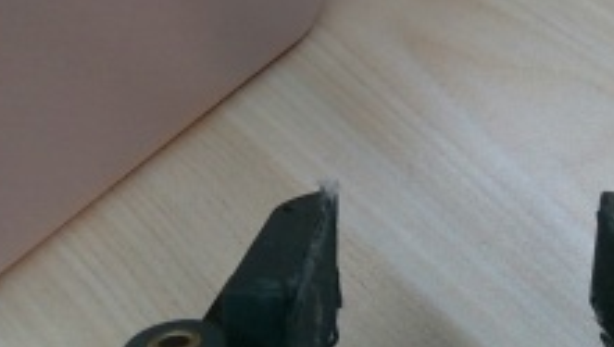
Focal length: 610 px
Where along the depth axis is the spot at (312,309), counting from the camera? No need to be exact. Reply in plain English.
Estimated at 8 cm.
Which one's further back, the spot at (509,140) or the spot at (156,15)? Reply in plain English.
The spot at (509,140) is further.
Estimate the distance from the camera to the pink box wall at (34,59). No need to be exact. Reply in plain English.
12 cm or so.
how far the pink box wall at (34,59) from the spot at (240,70)
No need to be exact. Reply in plain English.
That's roughly 5 cm.
What is the distance between the spot at (509,140) and the spot at (156,98), measured point to point? No need to be exact. Reply in plain English.
It's about 9 cm.
Quick one: depth of the spot at (195,303)? No need to be exact. Reply in plain English.
It's 15 cm away.
Estimate how far from the lens the spot at (559,292) is. No need to be exact. Reply in plain English.
That's 14 cm.
